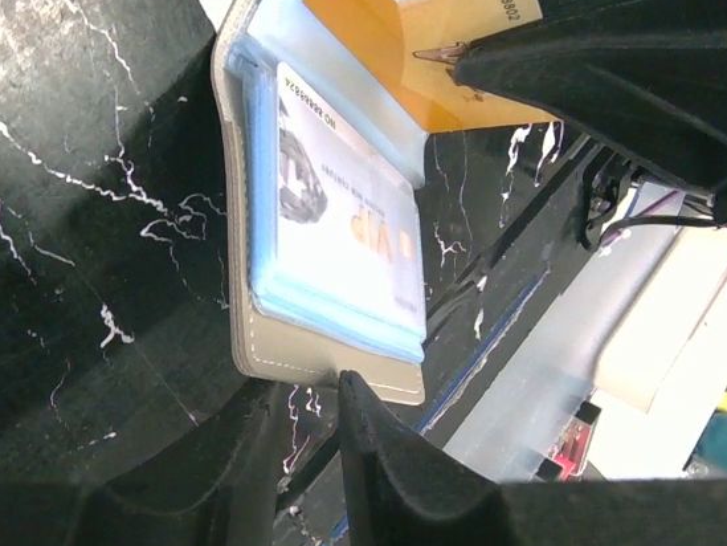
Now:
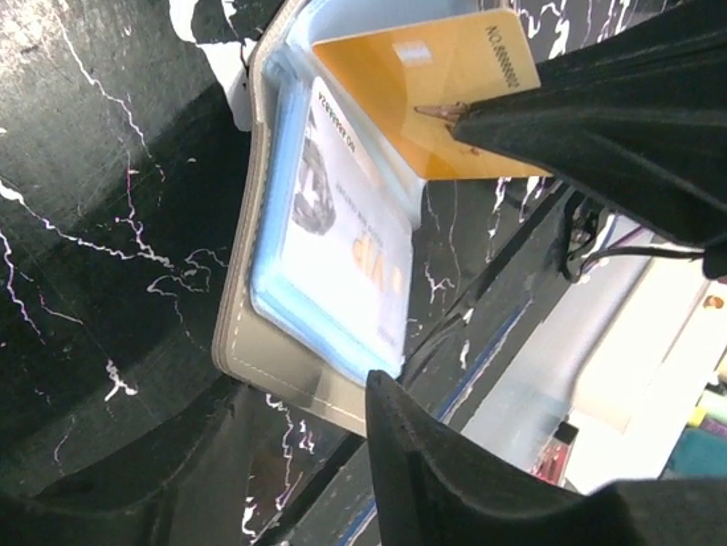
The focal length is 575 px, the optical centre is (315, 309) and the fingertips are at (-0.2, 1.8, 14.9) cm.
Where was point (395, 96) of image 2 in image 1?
[391, 42]
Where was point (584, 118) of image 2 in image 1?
[587, 49]
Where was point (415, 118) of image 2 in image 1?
[414, 64]
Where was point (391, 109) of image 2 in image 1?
[388, 57]
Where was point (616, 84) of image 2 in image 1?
[620, 9]
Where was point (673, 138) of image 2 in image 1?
[681, 69]
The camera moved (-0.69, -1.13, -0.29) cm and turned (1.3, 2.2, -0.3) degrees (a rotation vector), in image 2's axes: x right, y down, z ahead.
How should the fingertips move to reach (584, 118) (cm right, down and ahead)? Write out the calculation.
Match in image 1: (587, 49)
Lens distortion: small
Corrected for the turn = (587, 49) rotated by (-1.3, -2.2, 0.3) degrees = (559, 70)
Disparity in y = 70 - 118 = -48 px
Pixels from centre = 70 - 309 = -239 px
Depth = (focal length * move down - pixels from centre * move ahead) / disparity = (575 * (-1.13) - (-239) * (-0.29)) / (-48) = (-649.75 - 69.31) / (-48) = -719.06 / (-48) = 15.0 cm
Right of the camera = (x - centre x) * depth / focal length = (584 - 315) * 15.0 / 575 = 7.0 cm
Down from the camera = (y - centre y) * depth / focal length = (118 - 309) * 15.0 / 575 = -5.0 cm
Offset = (right, down, depth) - fingertips = (7.0, -5.0, 15.0) - (-0.2, 1.8, 14.9) = (7.2, -6.8, 0.1) cm
If I closed now, would that point be between the fingertips? no
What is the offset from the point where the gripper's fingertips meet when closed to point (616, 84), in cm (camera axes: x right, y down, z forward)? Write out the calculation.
Match in image 1: (620, 9)
Lens distortion: small
Corrected for the turn = (620, 9) rotated by (-1.3, -2.2, 0.3) degrees = (591, 32)
Disparity in y = 32 - 84 = -52 px
Pixels from centre = 32 - 309 = -277 px
Depth = (focal length * move down - pixels from centre * move ahead) / disparity = (575 * (-1.13) - (-277) * (-0.29)) / (-52) = (-649.75 - 80.33) / (-52) = -730.08 / (-52) = 14.0 cm
Right of the camera = (x - centre x) * depth / focal length = (616 - 315) * 14.0 / 575 = 7.3 cm
Down from the camera = (y - centre y) * depth / focal length = (84 - 309) * 14.0 / 575 = -5.5 cm
Offset = (right, down, depth) - fingertips = (7.3, -5.5, 14.0) - (-0.2, 1.8, 14.9) = (7.5, -7.3, -0.9) cm
If I closed now, would that point be between the fingertips? no
